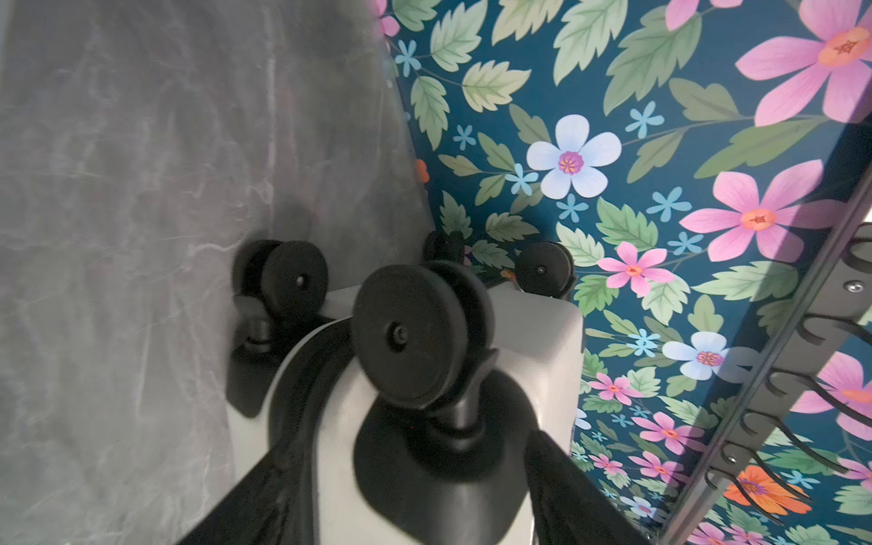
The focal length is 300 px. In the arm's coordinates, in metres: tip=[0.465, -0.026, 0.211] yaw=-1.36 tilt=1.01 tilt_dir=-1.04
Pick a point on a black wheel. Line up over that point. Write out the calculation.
Black wheel: pixel (407, 319)
Where the gripper would land: (166, 326)
Error right in the picture ≈ 0.030 m
Error up in the picture ≈ 0.027 m
Picture right, in the arm's axes = (cos(yaw), sin(yaw)) = (cos(-1.36), sin(-1.36)) = (0.209, -0.978)
Picture up, in the arm's axes = (-sin(yaw), cos(yaw)) = (0.978, 0.209)
Move = error right × picture right + error up × picture up = 0.030 × (0.209, -0.978) + 0.027 × (0.978, 0.209) = (0.033, -0.024) m
Goal = tip + move = (0.465, -0.026) + (0.033, -0.024) = (0.498, -0.050) m
Length of the move = √(0.033² + (-0.024)²) = 0.041 m
Already lined up (within 0.02 m)? 0.041 ≥ 0.02, so no
